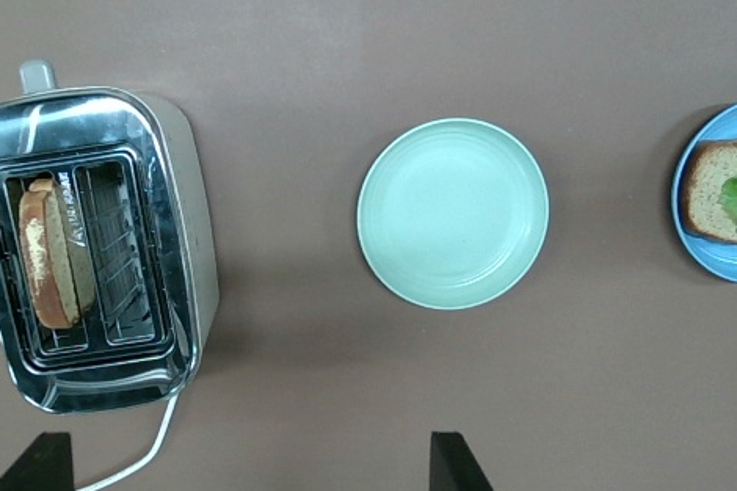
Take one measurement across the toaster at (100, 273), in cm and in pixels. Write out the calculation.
Actual span ≈ 24.6 cm
Endpoints: (67, 88), (125, 406)
Apparent span = √((125 - 67)² + (406 - 88)²) = 323 px
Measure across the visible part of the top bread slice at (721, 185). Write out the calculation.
Actual span ≈ 10.2 cm
Endpoints: (713, 239), (728, 141)
Apparent span = √((728 - 713)² + (239 - 141)²) = 99 px
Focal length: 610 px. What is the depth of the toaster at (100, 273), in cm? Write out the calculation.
Depth = focal length · actual span / apparent span = 610 · 24.6 / 323 = 46.5 cm
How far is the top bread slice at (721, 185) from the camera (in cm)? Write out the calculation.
Depth = focal length · actual span / apparent span = 610 · 10.2 / 99 = 62.8 cm
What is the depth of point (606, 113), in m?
0.629
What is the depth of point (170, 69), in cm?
61.2
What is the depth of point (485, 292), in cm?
64.0
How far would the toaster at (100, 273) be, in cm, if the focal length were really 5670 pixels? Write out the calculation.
Depth = focal length · actual span / apparent span = 5670 · 24.6 / 323 = 431.8 cm
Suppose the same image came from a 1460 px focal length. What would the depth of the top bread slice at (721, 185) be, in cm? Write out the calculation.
Depth = focal length · actual span / apparent span = 1460 · 10.2 / 99 = 150.4 cm
